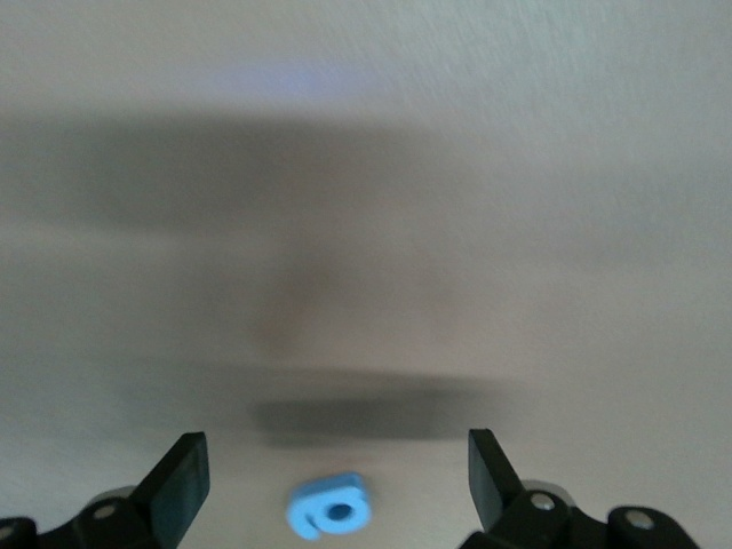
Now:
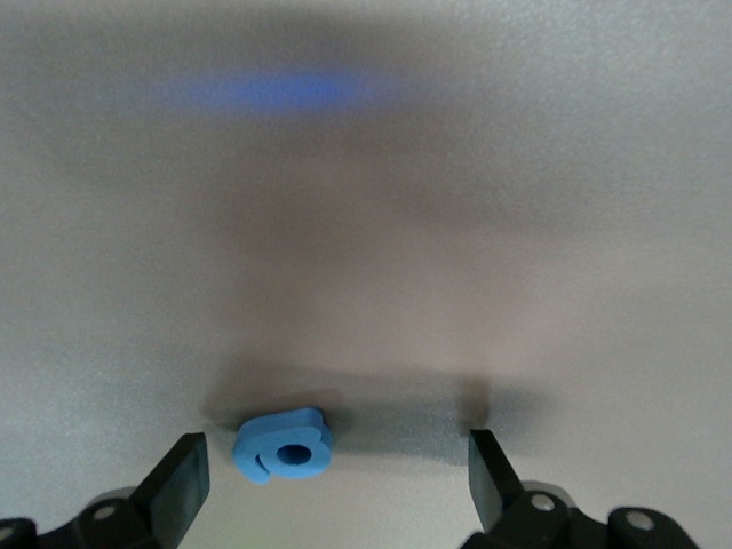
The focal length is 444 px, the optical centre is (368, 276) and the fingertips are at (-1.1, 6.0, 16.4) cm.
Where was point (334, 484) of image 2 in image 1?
[375, 532]
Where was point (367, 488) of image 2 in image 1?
[402, 533]
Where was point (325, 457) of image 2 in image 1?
[366, 513]
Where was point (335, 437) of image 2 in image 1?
[372, 496]
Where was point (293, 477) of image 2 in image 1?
[340, 532]
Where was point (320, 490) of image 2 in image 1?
[364, 539]
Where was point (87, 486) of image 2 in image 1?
out of view
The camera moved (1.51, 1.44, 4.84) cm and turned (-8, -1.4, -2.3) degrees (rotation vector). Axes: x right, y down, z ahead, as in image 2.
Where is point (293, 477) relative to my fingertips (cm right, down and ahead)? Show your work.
Match in image 1: (340, 532)
Lens distortion: small
Corrected for the turn = (340, 532) rotated by (8, 1.4, 2.3) degrees = (344, 454)
Disparity in x = 344 − 293 = 51 px
Pixels from centre = 344 − 368 = -24 px
Depth = (focal length × move right − pixels from centre × move ahead) ÷ disparity = (444 × 1.51 − (-24) × 4.84) ÷ 51 = (670.44 − (-116.16)) ÷ 51 = 786.6 ÷ 51 = 15.4 cm
Right of the camera = (x − centre x) × depth ÷ focal length = (293 − 368) × 15.4 ÷ 444 = -2.6 cm
Down from the camera = (y − centre y) × depth ÷ focal length = (477 − 276) × 15.4 ÷ 444 = 7.0 cm
Offset = (right, down, depth) − fingertips = (-2.6, 7.0, 15.4) − (-1.1, 6.0, 16.4) = (-1.5, 1.0, -1.0) cm
Between the fingers? yes
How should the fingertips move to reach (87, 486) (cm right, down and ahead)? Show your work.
Match in image 1: out of view, so can't triangulate
Estimated depth ≈ 16.4 cm
Right of the camera ≈ -10.5 cm
Down from the camera ≈ 7.9 cm
Offset = (right, down, depth) − fingertips = (-10.5, 7.9, 16.4) − (-1.1, 6.0, 16.4) = (-9.4, 1.9, 0.0) cm
Between the fingers? no
